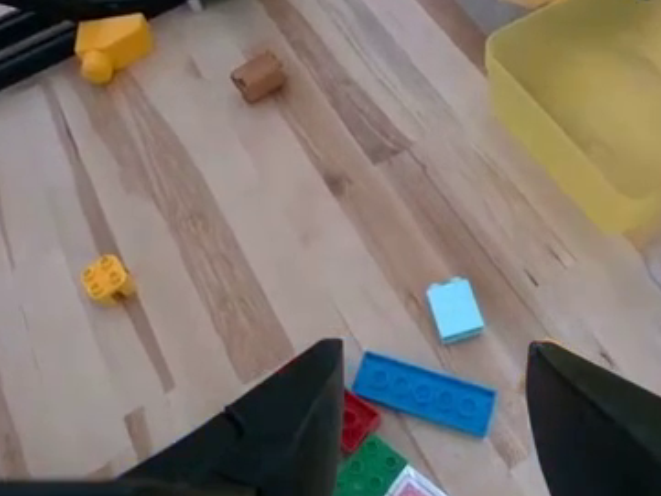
If a pan meant to centre the light blue brick at pixel [455, 308] went the right way but far too far, which edge of the view would the light blue brick at pixel [455, 308] drift toward, right or left?
Left.
Does the light blue brick at pixel [455, 308] come before or after the image centre in a right-to-left scan?
Before.
